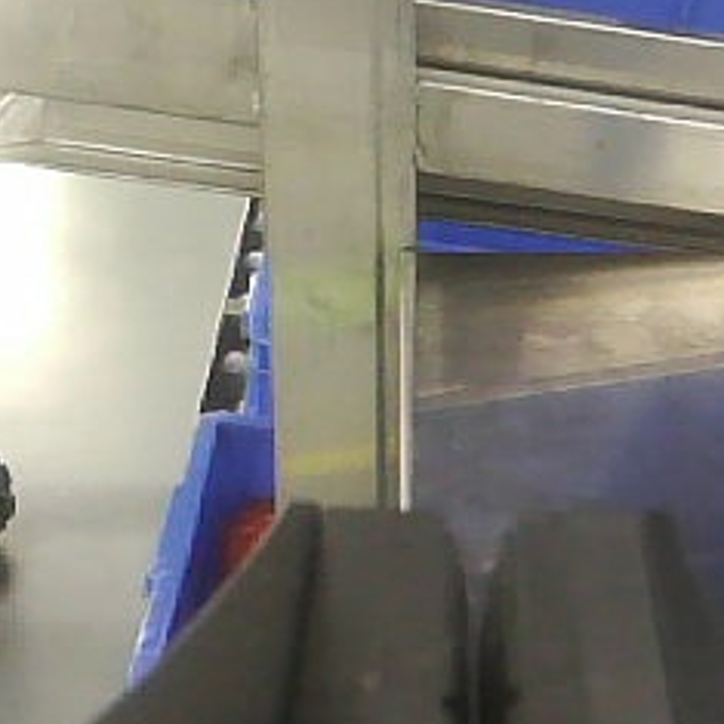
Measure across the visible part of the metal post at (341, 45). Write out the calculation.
Actual span ≈ 6.1 cm
Edges: (260, 46), (410, 45)
Span in the image = sqrt((410 - 260)^2 + (46 - 45)^2) = 150 px
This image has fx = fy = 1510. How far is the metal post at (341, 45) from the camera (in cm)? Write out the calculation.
Depth = focal length * actual span / span in the image = 1510 * 6.1 / 150 = 61.4 cm
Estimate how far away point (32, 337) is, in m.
2.561
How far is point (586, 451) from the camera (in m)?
0.478
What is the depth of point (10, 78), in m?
0.664
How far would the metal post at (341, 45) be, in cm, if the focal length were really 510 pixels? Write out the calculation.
Depth = focal length * actual span / span in the image = 510 * 6.1 / 150 = 20.7 cm
